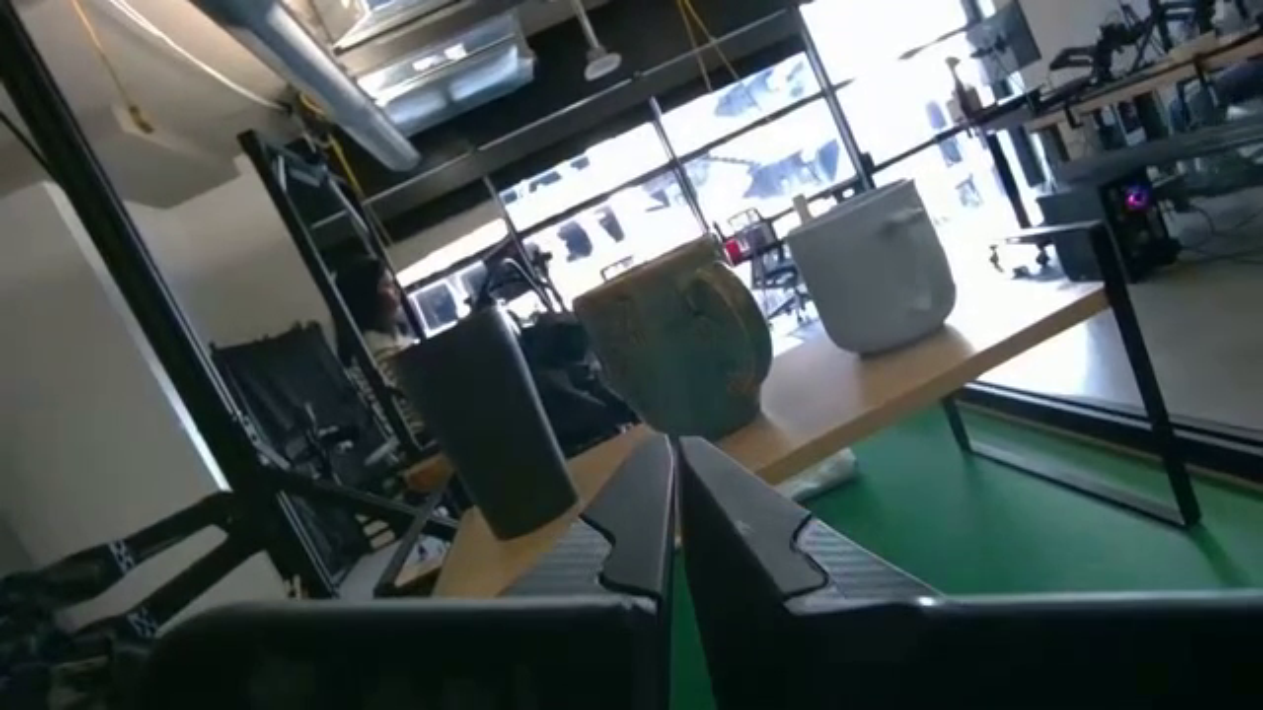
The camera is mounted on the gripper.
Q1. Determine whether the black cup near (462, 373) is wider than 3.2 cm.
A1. yes

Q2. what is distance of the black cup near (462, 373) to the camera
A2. 0.405 m.

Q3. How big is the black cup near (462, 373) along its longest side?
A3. That's around 0.140 m.

